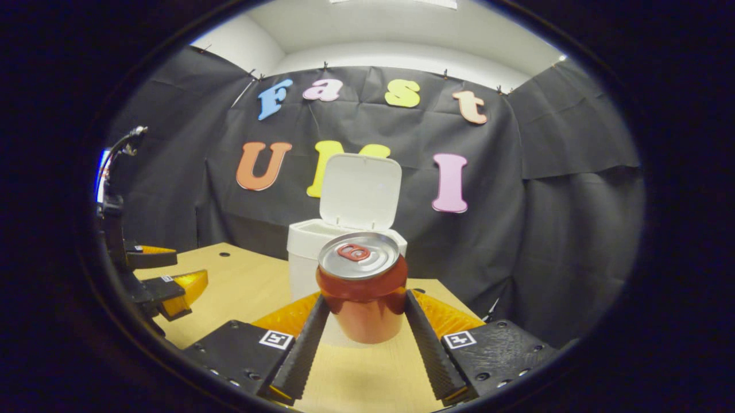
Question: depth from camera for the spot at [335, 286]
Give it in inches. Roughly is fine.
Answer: 4 in

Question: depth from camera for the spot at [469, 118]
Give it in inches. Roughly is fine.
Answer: 29 in

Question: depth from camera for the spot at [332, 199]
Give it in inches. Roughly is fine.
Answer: 17 in

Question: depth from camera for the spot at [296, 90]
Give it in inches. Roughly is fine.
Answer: 31 in

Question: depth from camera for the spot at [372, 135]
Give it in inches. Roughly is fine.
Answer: 31 in

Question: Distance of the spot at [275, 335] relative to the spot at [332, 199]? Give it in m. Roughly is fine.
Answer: 0.39 m

